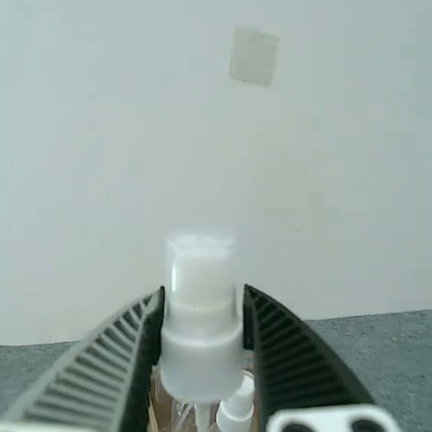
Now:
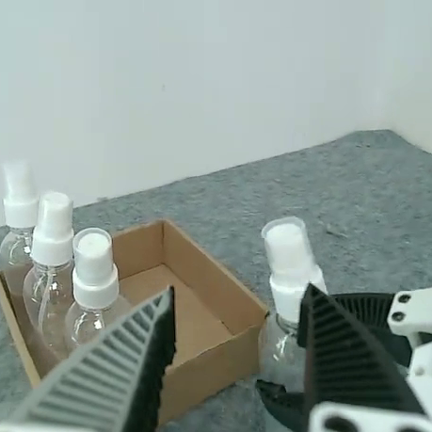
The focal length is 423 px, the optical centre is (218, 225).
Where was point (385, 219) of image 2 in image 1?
out of view
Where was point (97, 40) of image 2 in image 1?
[252, 200]
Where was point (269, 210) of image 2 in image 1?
[382, 369]
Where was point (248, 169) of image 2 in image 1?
[364, 321]
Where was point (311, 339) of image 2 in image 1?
on the gripper
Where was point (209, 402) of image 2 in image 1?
out of view
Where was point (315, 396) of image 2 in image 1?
on the gripper
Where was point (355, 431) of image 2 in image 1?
on the gripper
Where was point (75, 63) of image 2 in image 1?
[232, 215]
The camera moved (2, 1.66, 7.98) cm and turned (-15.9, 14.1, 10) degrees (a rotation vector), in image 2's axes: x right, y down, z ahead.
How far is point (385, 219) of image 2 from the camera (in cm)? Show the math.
In image 1: out of view, so can't triangulate
Estimated depth ≈ 58.0 cm
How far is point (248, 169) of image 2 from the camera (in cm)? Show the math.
In image 1: (364, 321)
Lens distortion: small
With the camera's turn undone = (364, 321) rotated by (15.9, -14.1, -10) degrees = (256, 184)
Parallax in y = 184 - 169 = 15 px
Pixels from centre = 184 - 225 = -41 px
Depth = (focal length × move down - pixels from centre × move ahead) / parallax = (423 × 1.66 - (-41) × 7.98) / 15 = (702.18 - (-327.18)) / 15 = 1029.36 / 15 = 68.6 cm
